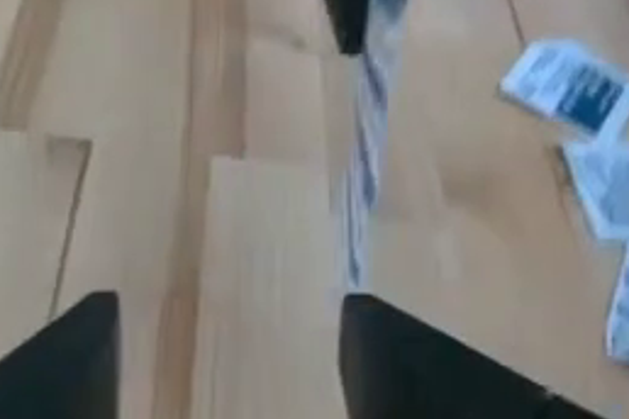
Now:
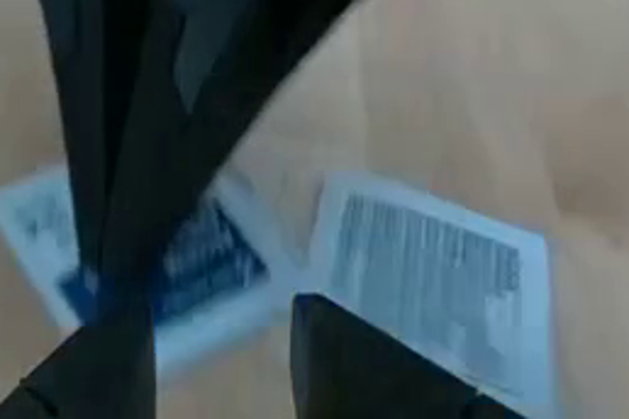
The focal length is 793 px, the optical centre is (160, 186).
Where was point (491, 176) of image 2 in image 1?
[404, 182]
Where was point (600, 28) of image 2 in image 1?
[488, 75]
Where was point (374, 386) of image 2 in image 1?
on the gripper
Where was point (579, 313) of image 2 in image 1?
[450, 260]
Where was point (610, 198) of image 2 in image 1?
[479, 191]
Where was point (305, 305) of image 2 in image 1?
on the gripper
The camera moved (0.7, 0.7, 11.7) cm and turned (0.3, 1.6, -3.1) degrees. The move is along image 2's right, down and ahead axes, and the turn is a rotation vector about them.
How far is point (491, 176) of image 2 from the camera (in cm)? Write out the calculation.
In image 1: (404, 182)
Lens distortion: small
With the camera's turn undone = (404, 182) rotated by (-0.3, -1.6, 3.1) degrees = (380, 199)
Parallax in x = 380 − 491 = -111 px
Pixels from centre = 380 − 160 = 220 px
Depth = (focal length × move right − pixels from centre × move ahead) / parallax = (793 × 0.7 − 220 × 11.7) / (-111) = (555.1 − 2574) / (-111) = -2018.9 / (-111) = 18.2 cm
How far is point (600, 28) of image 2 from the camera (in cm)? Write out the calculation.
In image 1: (488, 75)
Lens distortion: small
With the camera's turn undone = (488, 75) rotated by (-0.3, -1.6, 3.1) degrees = (467, 98)
Parallax in x = 467 − 600 = -133 px
Pixels from centre = 467 − 160 = 307 px
Depth = (focal length × move right − pixels from centre × move ahead) / parallax = (793 × 0.7 − 307 × 11.7) / (-133) = (555.1 − 3591.9) / (-133) = -3036.8 / (-133) = 22.8 cm
